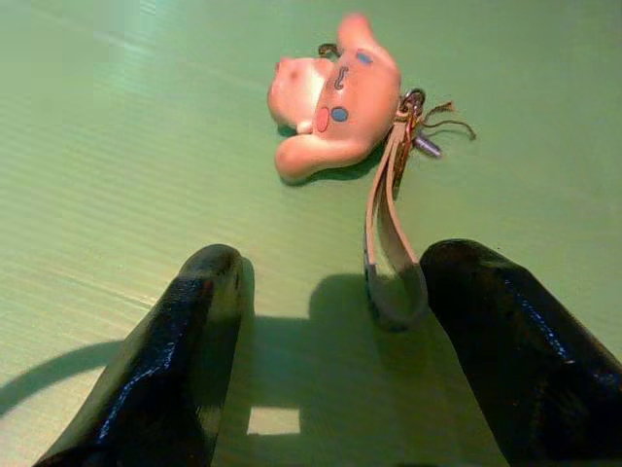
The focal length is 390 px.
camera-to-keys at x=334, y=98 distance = 11.3 centimeters
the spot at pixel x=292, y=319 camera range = 10.9 centimeters
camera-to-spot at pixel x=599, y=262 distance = 12.4 centimeters
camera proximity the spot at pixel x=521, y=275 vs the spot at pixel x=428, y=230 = the spot at pixel x=521, y=275
